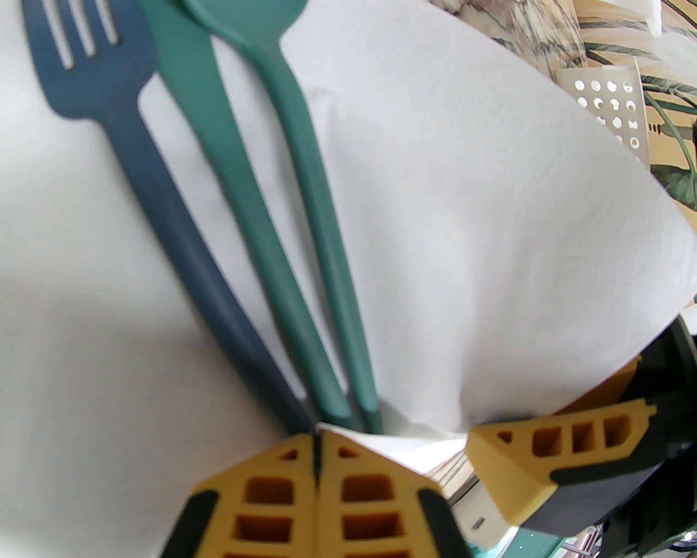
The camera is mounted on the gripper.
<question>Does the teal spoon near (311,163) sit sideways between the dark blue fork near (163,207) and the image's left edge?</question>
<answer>no</answer>
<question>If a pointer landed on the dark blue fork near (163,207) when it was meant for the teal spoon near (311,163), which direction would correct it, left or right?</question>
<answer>right</answer>
